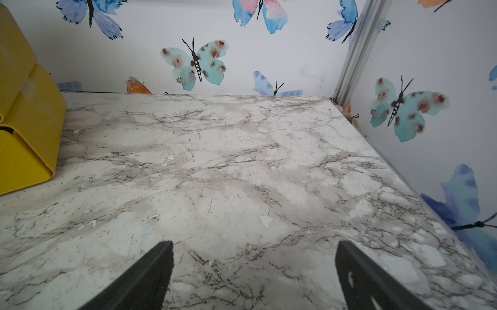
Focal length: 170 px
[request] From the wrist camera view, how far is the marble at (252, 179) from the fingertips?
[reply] 5.8 in
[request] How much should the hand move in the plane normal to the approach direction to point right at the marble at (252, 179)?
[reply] 0.1 in to the right; 1.9 in down
